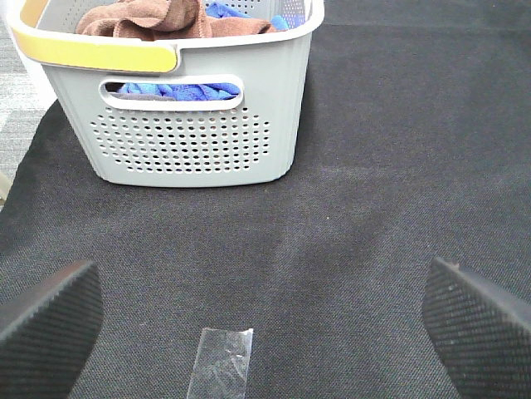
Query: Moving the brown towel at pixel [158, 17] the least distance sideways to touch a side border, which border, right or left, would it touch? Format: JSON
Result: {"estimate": "left"}
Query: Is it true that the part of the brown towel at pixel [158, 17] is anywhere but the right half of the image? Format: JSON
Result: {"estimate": "yes"}
